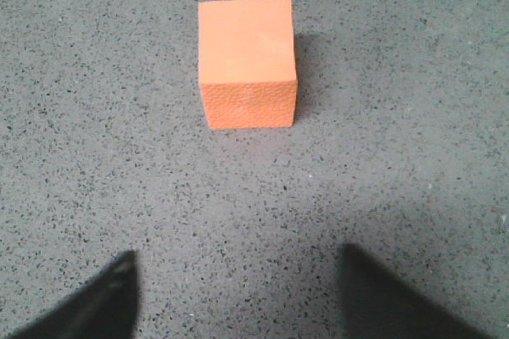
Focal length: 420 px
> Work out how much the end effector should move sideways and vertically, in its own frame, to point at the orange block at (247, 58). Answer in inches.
Right: 0.1 in, up: 1.7 in.
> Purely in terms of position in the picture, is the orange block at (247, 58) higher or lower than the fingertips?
Higher.
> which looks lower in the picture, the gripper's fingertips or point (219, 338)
Point (219, 338).
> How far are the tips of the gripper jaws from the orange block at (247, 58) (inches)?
Roughly 6.6 in.
